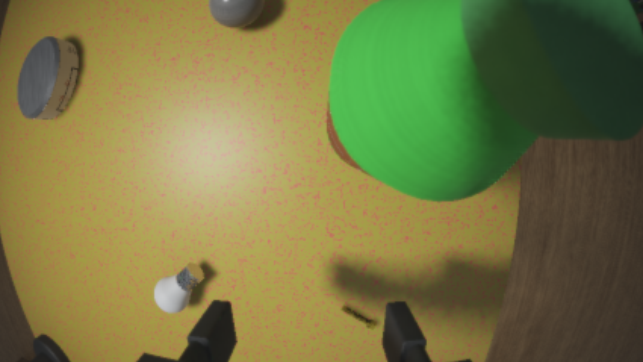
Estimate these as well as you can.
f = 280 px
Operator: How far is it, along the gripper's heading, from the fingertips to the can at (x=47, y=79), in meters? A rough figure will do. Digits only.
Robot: 0.06
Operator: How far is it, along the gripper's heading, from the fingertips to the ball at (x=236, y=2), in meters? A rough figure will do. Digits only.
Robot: 0.05
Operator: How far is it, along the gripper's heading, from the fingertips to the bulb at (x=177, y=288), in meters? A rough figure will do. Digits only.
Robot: 0.07
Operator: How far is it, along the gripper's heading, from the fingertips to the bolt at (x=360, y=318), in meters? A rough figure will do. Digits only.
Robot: 0.09
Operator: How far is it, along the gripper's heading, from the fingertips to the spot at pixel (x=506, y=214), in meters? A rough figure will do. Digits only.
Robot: 0.09
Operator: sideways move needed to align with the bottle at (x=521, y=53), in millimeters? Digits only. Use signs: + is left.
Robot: -26
